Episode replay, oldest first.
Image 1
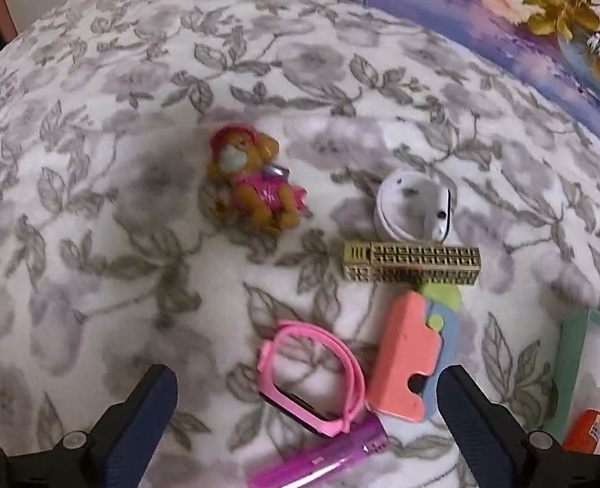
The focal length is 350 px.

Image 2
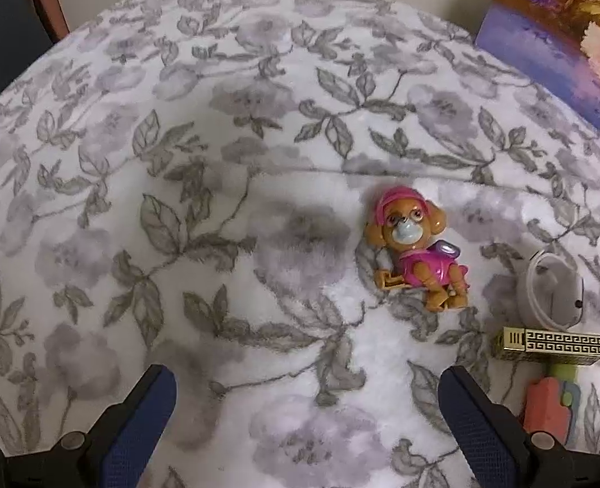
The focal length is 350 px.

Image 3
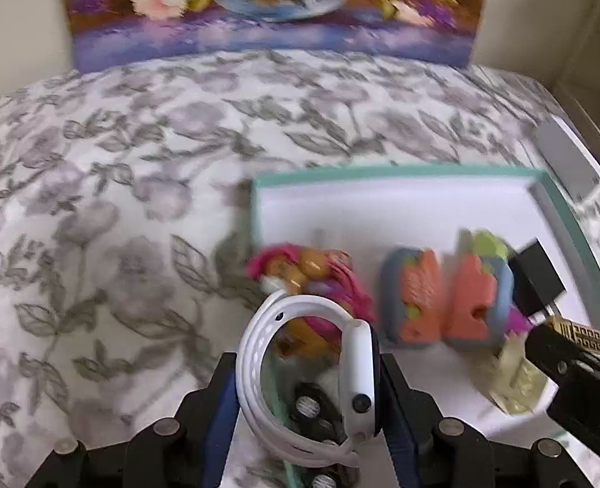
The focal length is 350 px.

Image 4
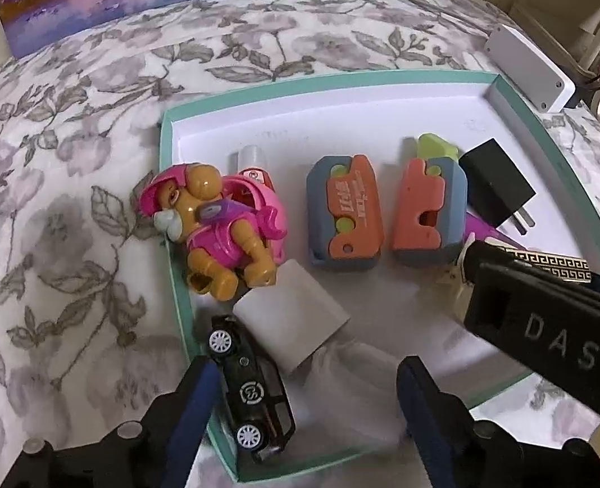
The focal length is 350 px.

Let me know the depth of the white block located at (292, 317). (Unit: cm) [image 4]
15.6
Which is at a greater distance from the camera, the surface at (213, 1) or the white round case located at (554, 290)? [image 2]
surface at (213, 1)
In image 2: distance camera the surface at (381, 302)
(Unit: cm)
20.2
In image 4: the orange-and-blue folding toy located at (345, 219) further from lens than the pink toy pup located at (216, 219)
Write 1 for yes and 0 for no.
1
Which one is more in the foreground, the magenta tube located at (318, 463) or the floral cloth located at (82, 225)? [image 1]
magenta tube
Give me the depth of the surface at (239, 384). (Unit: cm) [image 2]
18.1
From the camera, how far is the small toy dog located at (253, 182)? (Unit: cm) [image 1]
20.6
